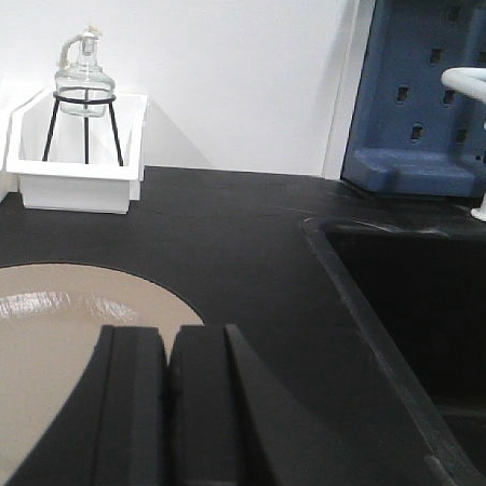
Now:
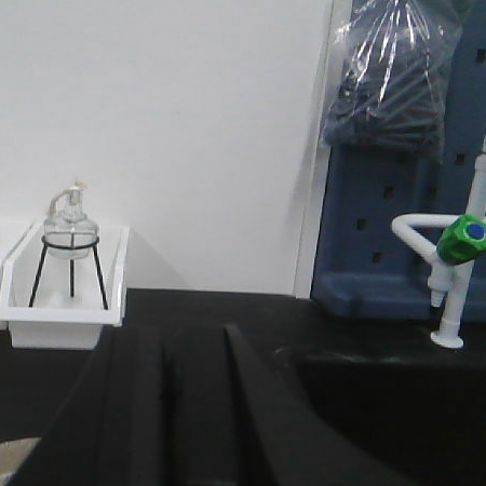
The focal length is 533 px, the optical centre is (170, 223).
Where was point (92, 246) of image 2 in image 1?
[108, 103]
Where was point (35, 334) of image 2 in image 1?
[48, 192]
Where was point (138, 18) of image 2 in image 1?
out of view
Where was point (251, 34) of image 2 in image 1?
out of view
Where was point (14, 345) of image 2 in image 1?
[26, 205]
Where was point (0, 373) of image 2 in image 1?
[11, 227]
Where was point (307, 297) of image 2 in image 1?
[337, 178]
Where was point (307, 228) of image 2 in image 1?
[342, 100]
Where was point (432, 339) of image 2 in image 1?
[473, 215]
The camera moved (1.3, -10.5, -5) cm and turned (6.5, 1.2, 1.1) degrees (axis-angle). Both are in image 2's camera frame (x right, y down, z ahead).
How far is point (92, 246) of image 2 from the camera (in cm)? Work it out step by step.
Match in image 1: (108, 103)
Lens distortion: small
Corrected for the turn = (108, 103) rotated by (-6.5, -1.2, -1.1) degrees = (96, 166)
Disparity in y = 166 - 246 = -80 px
Pixels from centre = 166 - 223 = -57 px
Depth = (focal length * move down - pixels from centre * move ahead) / disparity = (533 * (-10.5) - (-57) * (-5)) / (-80) = (-5596.5 - 285) / (-80) = -5881.5 / (-80) = 73.5 cm
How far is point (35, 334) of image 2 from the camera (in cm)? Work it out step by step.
Match in image 1: (48, 192)
Lens distortion: small
Corrected for the turn = (48, 192) rotated by (-6.5, -1.2, -1.1) degrees = (36, 255)
Disparity in y = 255 - 334 = -79 px
Pixels from centre = 255 - 223 = 32 px
Depth = (focal length * move down - pixels from centre * move ahead) / disparity = (533 * (-10.5) - 32 * (-5)) / (-79) = (-5596.5 - (-160)) / (-79) = -5436.5 / (-79) = 68.8 cm
